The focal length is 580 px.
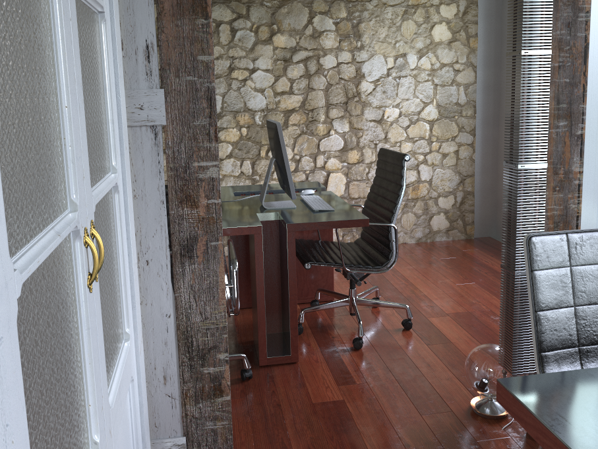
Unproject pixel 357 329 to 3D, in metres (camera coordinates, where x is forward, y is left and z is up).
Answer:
(3.45, -0.34, -0.61)

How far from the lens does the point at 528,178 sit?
2.11 m

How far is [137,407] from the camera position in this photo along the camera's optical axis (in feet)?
5.52

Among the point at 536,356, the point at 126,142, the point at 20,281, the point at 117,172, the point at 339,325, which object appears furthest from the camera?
the point at 339,325

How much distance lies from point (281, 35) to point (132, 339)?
358 cm

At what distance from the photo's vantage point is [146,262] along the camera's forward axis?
2034mm

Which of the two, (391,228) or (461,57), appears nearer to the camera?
(391,228)

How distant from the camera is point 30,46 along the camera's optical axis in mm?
811

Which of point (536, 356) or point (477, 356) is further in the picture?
point (477, 356)

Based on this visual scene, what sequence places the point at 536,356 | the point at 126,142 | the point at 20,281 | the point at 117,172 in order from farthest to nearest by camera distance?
the point at 536,356, the point at 126,142, the point at 117,172, the point at 20,281

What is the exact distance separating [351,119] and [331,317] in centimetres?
199

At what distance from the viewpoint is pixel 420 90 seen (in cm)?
501

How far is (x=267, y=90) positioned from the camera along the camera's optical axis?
4791mm

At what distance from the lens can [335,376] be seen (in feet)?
9.53

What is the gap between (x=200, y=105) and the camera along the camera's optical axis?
194 cm

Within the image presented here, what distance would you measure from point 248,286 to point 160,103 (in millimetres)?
2040

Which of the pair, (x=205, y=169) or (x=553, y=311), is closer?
(x=553, y=311)

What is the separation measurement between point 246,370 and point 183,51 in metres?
1.60

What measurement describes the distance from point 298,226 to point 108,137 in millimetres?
1522

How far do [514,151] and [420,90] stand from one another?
3.02 metres

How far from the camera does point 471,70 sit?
5.04m

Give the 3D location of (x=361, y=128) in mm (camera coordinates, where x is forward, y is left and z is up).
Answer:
(4993, -541, 828)

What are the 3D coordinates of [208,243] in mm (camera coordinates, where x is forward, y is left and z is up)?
(2049, 316, -67)
